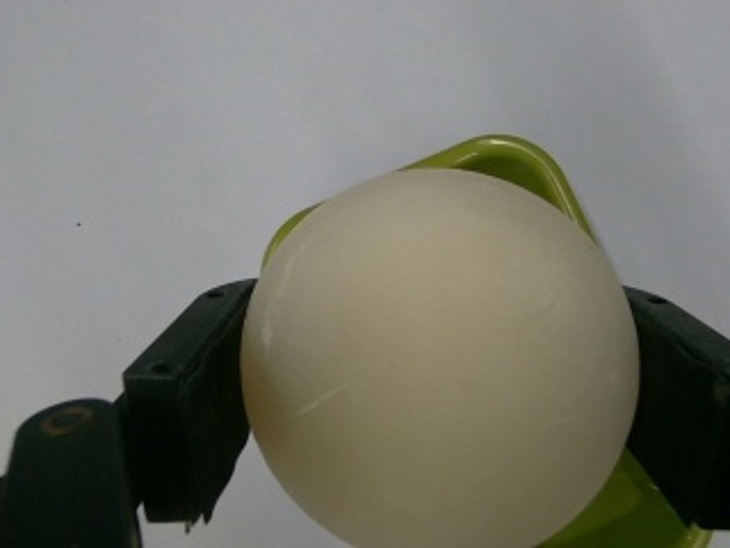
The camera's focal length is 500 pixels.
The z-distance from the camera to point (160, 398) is 6.4 centimetres.
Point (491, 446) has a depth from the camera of 7.3 centimetres.
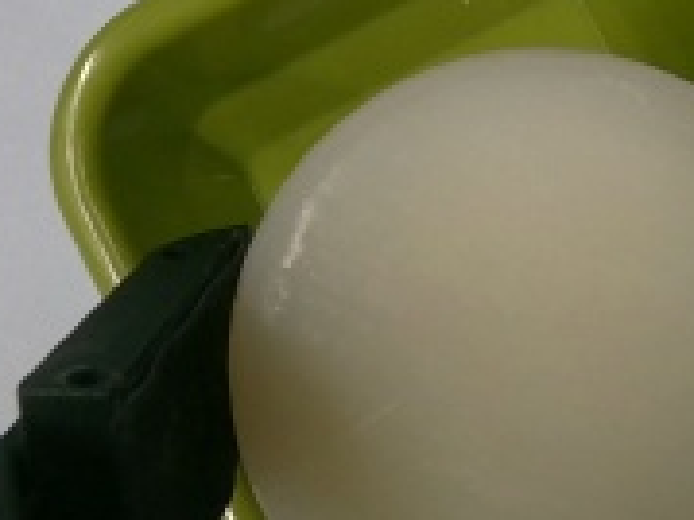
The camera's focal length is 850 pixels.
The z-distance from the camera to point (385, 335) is 7.6 centimetres.
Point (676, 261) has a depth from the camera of 7.1 centimetres.
